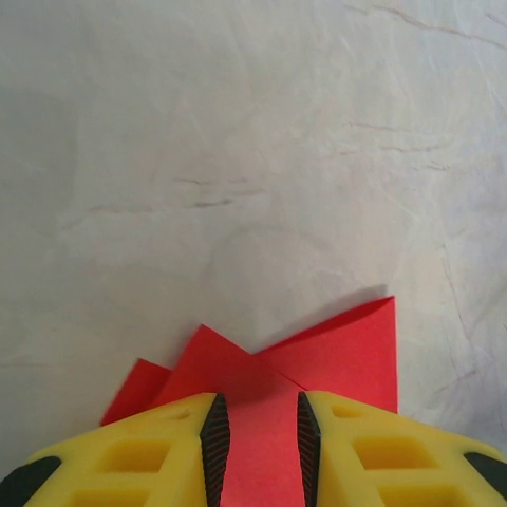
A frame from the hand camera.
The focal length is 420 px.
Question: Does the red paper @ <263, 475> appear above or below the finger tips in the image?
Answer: below

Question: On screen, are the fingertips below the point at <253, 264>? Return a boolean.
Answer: true

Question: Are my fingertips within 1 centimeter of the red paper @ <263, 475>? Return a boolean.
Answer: false

